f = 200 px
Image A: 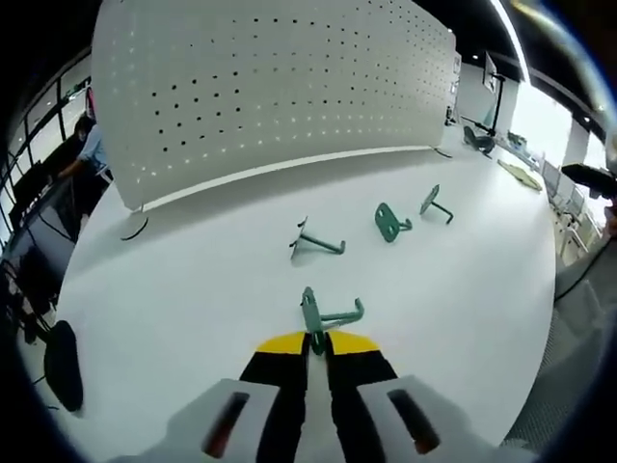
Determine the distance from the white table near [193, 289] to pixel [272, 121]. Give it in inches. around 9.0 inches
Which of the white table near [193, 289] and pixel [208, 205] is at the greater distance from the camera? pixel [208, 205]
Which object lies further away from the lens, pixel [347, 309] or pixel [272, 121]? pixel [272, 121]
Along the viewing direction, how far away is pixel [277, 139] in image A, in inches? around 10.5 inches
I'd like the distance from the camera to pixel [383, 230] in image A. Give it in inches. around 7.6 inches
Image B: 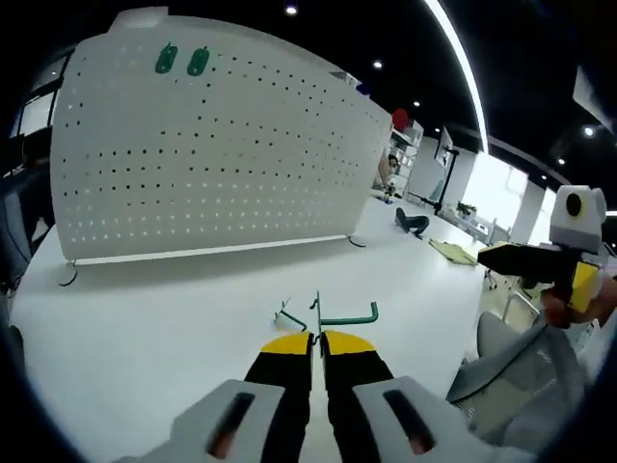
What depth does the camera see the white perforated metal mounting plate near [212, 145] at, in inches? around 10.1 inches
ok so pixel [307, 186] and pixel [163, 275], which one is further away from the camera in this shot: pixel [307, 186]
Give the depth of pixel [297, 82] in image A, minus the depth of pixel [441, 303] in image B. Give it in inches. -6.5 inches
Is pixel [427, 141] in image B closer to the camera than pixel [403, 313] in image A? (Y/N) N
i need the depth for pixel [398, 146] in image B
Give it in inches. around 166.9 inches
